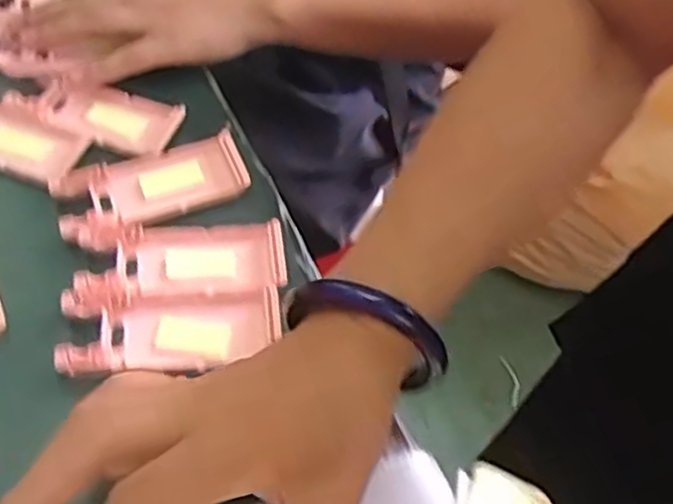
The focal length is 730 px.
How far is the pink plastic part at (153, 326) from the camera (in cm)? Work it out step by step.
Endpoints: (53, 350), (281, 326)
Real span ≈ 11.1 cm
Span in pixels = √((281 − 53)² + (350 − 326)²) = 229 px
Distance from the camera = focal length × real span ÷ span in pixels = 730 × 11.1 ÷ 229 = 35.4 cm
